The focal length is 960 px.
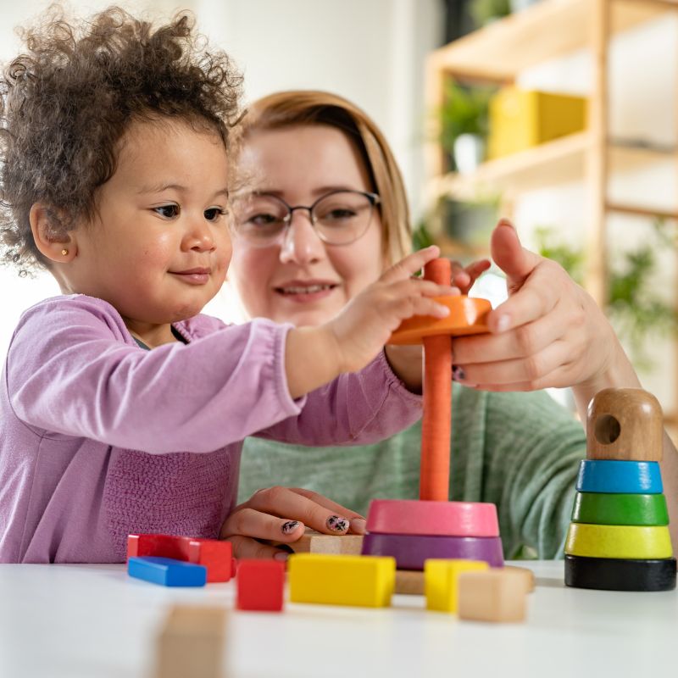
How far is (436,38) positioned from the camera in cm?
416

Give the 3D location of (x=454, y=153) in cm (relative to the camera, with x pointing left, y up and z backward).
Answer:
(-44, 70, -362)

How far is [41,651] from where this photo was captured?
1.56 ft

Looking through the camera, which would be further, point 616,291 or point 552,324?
point 616,291

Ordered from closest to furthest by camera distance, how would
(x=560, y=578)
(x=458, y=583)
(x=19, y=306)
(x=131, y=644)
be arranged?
(x=131, y=644)
(x=458, y=583)
(x=560, y=578)
(x=19, y=306)

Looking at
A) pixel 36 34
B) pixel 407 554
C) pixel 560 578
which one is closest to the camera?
pixel 407 554

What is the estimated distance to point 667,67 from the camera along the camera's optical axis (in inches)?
118

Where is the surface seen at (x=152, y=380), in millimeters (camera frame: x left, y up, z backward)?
(142, -32, -729)

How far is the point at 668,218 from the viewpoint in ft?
9.66

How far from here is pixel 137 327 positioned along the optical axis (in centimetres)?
106

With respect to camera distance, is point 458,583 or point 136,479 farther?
point 136,479

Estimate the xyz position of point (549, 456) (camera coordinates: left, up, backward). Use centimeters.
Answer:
(-31, -17, -142)

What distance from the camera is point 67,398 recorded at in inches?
30.9

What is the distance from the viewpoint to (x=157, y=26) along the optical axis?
1286 mm

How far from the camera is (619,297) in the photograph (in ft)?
9.41

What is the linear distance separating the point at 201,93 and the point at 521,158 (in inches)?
91.5

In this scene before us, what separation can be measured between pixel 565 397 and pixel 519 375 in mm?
1998

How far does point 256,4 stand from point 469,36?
852 millimetres

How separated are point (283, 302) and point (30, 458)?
0.71 m

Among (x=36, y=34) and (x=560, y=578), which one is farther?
(x=36, y=34)

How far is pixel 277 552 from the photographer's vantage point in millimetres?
881

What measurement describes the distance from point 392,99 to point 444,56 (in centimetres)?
45

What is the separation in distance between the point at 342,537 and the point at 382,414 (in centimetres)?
25
